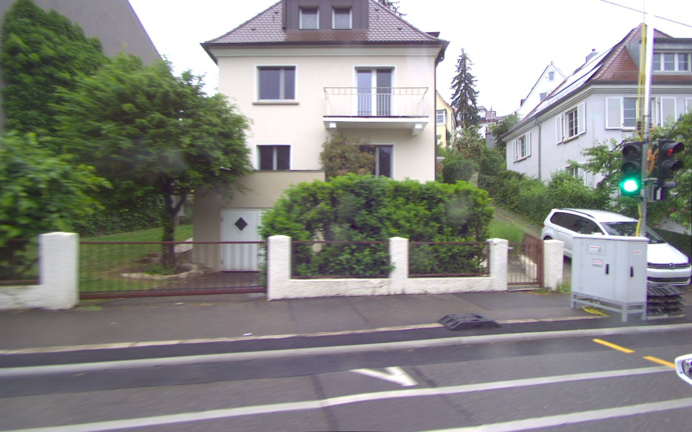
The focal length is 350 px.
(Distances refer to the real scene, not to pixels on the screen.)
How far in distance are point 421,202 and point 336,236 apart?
217 centimetres

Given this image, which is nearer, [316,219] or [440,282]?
[440,282]

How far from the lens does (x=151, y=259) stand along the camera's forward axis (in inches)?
393

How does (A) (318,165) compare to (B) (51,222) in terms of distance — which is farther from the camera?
(A) (318,165)

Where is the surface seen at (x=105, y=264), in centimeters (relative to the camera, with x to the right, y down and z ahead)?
(-691, 124, 1006)

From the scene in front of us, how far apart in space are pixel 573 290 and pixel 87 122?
11.5 m

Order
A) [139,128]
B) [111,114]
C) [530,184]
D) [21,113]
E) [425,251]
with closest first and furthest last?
1. [425,251]
2. [111,114]
3. [139,128]
4. [21,113]
5. [530,184]

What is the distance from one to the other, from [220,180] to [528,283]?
27.1 ft

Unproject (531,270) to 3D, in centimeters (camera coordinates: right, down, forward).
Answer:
(471, 130, 917)

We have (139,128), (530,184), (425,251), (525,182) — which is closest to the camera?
(425,251)

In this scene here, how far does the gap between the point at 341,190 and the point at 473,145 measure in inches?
1827

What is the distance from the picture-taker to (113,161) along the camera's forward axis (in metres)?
8.43

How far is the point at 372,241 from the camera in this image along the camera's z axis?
7.30 meters

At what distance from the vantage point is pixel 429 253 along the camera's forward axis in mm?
7680

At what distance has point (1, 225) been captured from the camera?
5470 millimetres

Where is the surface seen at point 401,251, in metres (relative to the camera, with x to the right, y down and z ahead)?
(1.08, 0.64, 7.20)

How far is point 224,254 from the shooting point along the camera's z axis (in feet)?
39.3

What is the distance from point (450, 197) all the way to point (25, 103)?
1518 centimetres

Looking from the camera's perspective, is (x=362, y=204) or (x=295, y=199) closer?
(x=295, y=199)

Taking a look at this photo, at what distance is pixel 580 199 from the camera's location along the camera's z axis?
46.6 feet

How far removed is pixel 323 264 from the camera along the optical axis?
738 centimetres

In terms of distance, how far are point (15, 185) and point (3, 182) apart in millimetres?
230

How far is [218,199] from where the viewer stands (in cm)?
1195
